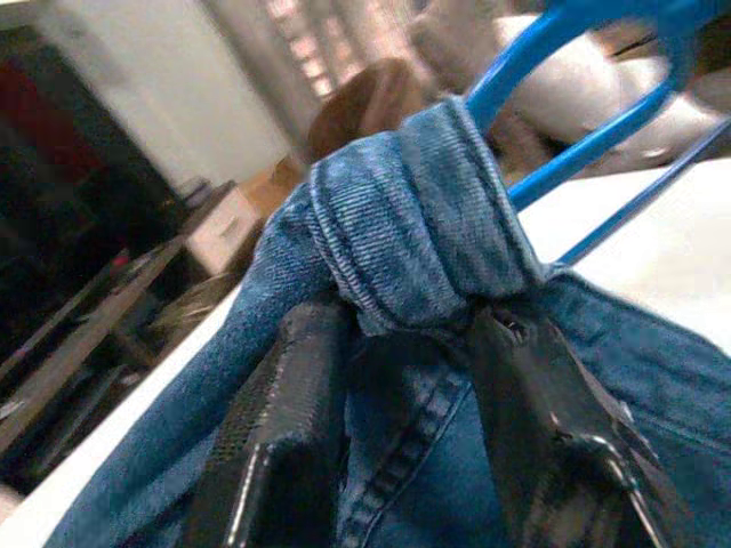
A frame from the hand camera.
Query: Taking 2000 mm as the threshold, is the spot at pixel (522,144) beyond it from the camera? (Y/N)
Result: N.
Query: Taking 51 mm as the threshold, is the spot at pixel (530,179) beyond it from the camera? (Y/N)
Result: Y.
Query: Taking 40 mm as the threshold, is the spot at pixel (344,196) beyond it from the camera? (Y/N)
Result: Y.
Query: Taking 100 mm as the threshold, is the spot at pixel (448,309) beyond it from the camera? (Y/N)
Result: N.
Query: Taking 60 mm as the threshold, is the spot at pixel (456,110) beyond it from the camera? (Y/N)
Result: Y.
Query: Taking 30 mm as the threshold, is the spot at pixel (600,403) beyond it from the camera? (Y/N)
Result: Y.
